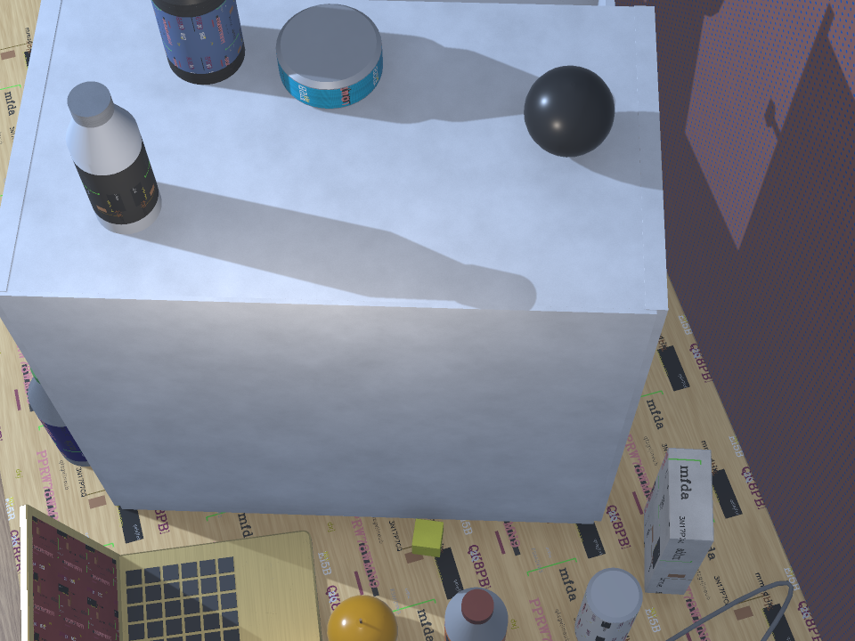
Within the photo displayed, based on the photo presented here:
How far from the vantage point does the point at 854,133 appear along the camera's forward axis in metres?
1.36

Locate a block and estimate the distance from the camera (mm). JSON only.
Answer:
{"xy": [427, 538], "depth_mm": 1468}

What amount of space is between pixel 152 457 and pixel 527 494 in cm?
37.2

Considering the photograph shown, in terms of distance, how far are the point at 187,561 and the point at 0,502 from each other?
833 millimetres

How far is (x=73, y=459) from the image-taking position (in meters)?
1.52

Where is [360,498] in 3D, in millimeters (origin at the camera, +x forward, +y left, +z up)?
(1457, 69, -182)

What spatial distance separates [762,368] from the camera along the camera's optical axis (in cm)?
178.0

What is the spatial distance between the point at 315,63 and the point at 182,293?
0.21 metres

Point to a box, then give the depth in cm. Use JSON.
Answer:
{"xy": [678, 521], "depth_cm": 131.7}

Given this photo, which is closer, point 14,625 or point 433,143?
point 433,143

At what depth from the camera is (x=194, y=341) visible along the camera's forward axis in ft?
3.73

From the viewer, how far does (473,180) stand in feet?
3.68

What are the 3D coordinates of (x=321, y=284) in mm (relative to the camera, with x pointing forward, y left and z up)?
(1080, 81, 27)

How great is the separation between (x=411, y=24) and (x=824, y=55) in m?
0.44

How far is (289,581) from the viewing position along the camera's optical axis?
1.47 meters

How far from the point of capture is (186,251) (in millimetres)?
1094

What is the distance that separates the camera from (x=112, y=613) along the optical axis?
1.43m

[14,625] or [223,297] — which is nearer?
[223,297]

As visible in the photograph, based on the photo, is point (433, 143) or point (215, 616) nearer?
point (433, 143)
